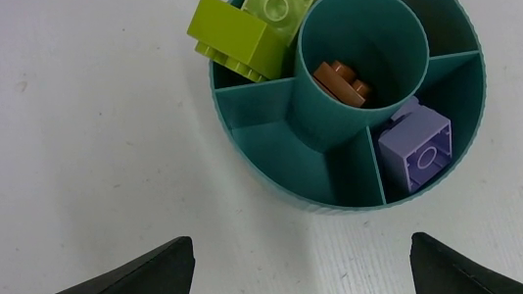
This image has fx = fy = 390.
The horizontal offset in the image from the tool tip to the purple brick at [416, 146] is 5.4 centimetres to the right.
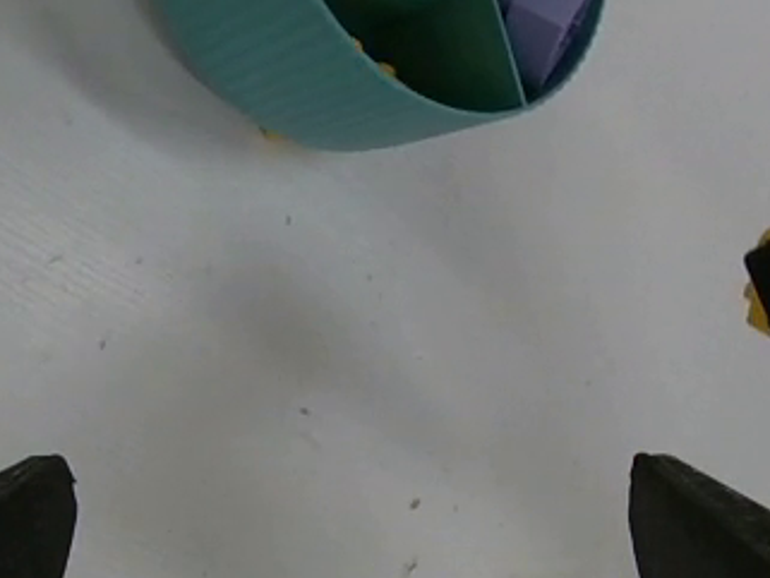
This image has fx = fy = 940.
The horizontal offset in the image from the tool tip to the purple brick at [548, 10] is 5.9 centimetres to the right.
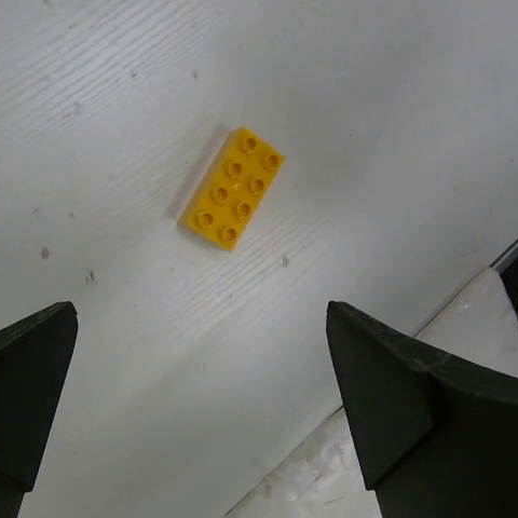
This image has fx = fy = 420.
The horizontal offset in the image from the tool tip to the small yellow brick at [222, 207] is 1.1 centimetres to the right.
